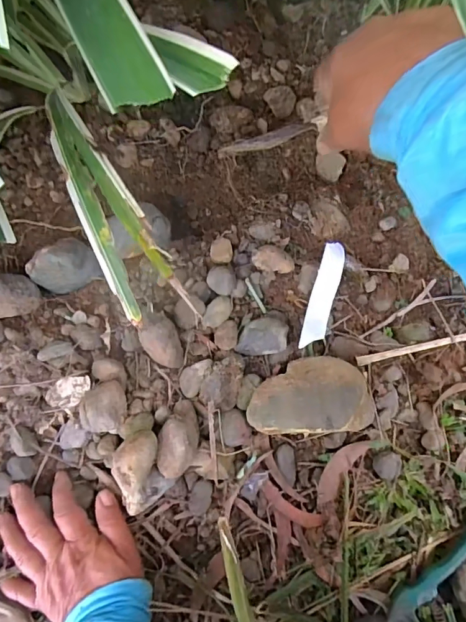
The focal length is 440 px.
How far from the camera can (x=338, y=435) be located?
45.4 cm

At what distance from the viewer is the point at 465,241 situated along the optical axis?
24.9 cm

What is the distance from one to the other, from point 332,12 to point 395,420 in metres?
0.47

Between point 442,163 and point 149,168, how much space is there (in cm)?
35.4

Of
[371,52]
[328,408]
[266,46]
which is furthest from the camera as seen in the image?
[266,46]

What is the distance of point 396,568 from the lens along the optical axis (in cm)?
42.5

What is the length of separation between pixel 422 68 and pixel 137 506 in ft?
1.32

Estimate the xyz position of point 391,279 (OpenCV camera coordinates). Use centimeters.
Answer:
(17.1, -3.4, 47.6)

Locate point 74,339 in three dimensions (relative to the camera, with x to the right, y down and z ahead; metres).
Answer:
(-0.169, 0.031, 0.473)

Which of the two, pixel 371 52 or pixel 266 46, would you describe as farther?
pixel 266 46

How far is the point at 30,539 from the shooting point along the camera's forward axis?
406mm

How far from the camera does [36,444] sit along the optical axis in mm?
443

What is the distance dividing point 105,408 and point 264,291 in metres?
0.20

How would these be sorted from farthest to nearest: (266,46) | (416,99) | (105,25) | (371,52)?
(266,46) > (371,52) > (416,99) > (105,25)

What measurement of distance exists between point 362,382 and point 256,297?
13.7 centimetres

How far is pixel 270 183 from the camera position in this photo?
0.55m

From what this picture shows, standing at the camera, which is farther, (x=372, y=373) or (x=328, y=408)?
(x=372, y=373)

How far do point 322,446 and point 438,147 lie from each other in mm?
317

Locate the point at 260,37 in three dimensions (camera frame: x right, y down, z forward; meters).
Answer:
(0.031, -0.318, 0.515)

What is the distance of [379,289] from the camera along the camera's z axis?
47.6cm

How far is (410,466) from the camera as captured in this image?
447mm

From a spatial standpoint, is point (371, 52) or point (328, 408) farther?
point (328, 408)

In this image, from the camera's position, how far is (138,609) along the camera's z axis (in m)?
0.38
